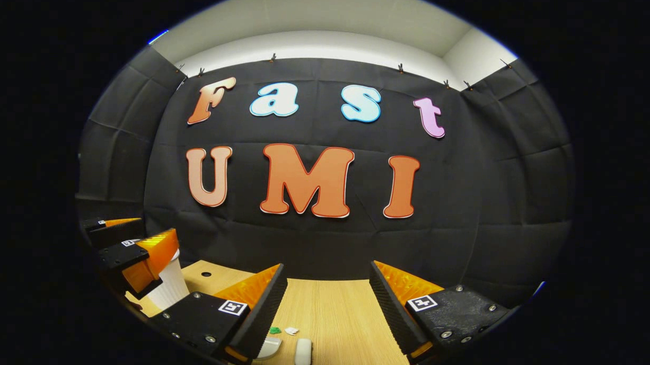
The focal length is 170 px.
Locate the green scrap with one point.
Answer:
(274, 330)

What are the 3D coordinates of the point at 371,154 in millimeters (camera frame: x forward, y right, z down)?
(500, 144, -98)

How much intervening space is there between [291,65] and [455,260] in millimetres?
1161

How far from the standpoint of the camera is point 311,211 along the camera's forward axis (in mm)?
488

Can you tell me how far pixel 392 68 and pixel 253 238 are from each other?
0.942m

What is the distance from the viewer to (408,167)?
50.5 cm

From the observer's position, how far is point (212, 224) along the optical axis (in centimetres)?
48.1

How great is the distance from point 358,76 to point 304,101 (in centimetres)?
25.6

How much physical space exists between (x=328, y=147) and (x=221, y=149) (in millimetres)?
352

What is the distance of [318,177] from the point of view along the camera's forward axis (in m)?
0.483

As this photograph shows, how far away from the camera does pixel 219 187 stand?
0.474 m

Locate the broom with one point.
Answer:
[303, 354]

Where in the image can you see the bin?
(167, 288)

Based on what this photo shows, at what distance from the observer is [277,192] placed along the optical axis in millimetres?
480

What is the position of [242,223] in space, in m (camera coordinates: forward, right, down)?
(0.486, -0.266, 0.150)

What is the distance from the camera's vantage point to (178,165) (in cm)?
46.5

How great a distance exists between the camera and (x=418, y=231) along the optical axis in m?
0.509
